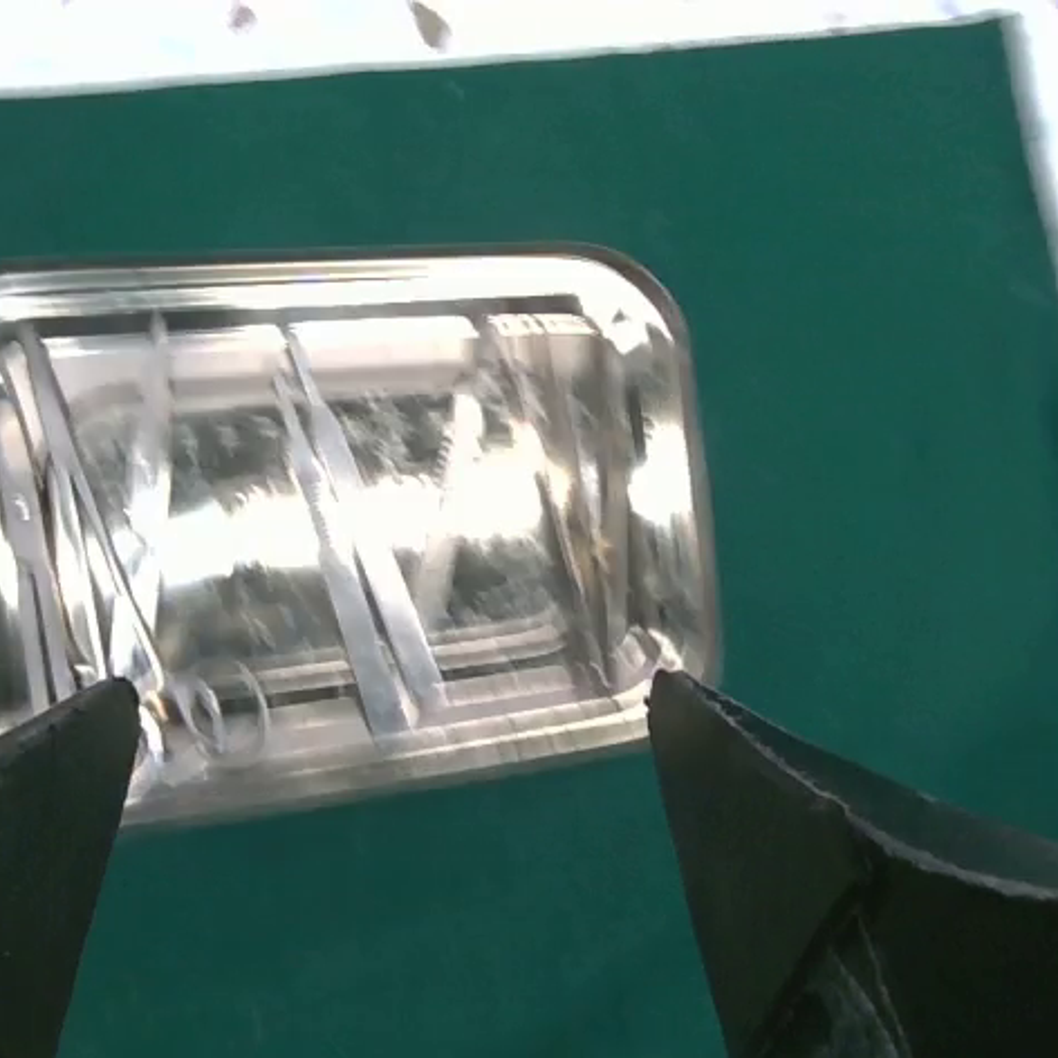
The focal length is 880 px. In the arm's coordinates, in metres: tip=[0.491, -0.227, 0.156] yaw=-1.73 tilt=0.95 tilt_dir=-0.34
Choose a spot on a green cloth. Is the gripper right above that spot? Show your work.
Green cloth: pixel (828, 200)
Spot straight below the gripper: (309, 659)
Gap right in the picture: about 0.196 m
Gap up in the picture: about 0.173 m
Picture right, in the arm's axes = (cos(yaw), sin(yaw)) = (cos(-1.73), sin(-1.73)) = (-0.159, -0.987)
Picture up, in the arm's axes = (-sin(yaw), cos(yaw)) = (0.987, -0.159)
Move = gap right * picture right + gap up * picture up = 0.196 * (-0.159, -0.987) + 0.173 * (0.987, -0.159) = (0.140, -0.221) m
New position = tip + move = (0.491, -0.227) + (0.140, -0.221) = (0.631, -0.448) m
Distance to move = sqrt(0.140^2 + (-0.221)^2) = 0.262 m
Lined up (within 0.02 m)? 0.262 >= 0.02, so no
